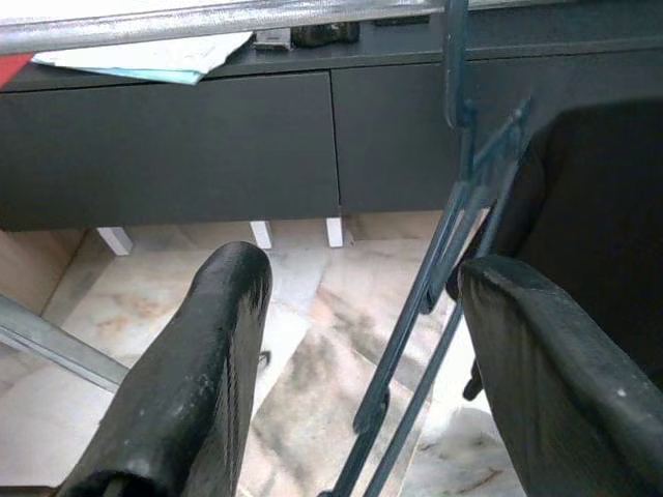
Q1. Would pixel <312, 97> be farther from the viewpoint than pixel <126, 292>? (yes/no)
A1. No.

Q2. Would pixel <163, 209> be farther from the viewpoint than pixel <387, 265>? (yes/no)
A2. No.

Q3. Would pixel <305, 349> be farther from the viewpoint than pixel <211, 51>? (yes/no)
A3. Yes.

